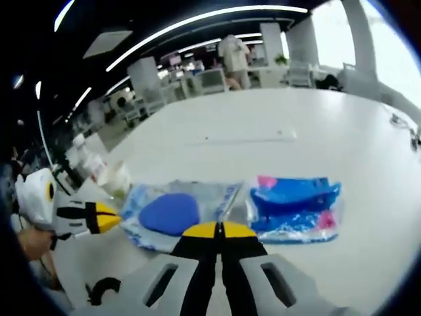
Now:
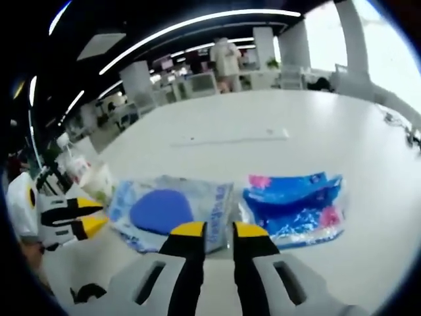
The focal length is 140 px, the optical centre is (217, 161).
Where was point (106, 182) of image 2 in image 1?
[121, 182]
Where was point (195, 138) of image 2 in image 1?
[206, 138]
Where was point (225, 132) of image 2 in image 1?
[235, 132]
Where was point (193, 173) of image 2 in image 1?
[205, 173]
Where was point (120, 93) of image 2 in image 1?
[127, 88]
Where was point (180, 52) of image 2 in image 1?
[188, 48]
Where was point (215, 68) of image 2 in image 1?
[223, 64]
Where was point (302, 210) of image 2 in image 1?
[303, 211]
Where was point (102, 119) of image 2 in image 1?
[110, 115]
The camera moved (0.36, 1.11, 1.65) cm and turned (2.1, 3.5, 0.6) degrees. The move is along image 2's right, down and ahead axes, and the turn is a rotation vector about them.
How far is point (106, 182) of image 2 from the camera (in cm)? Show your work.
Same point in image 1: (121, 182)
Lens distortion: too large to triangulate
Depth by eye ≈ 18.8 cm
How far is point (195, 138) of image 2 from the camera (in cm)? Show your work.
Same point in image 1: (206, 138)
Lens distortion: small
Corrected for the turn = (206, 138) rotated by (-2.1, -3.5, -0.6) degrees = (197, 143)
Disparity in y = 143 − 138 = 5 px, too small to triangulate
Depth by eye ≈ 36.8 cm
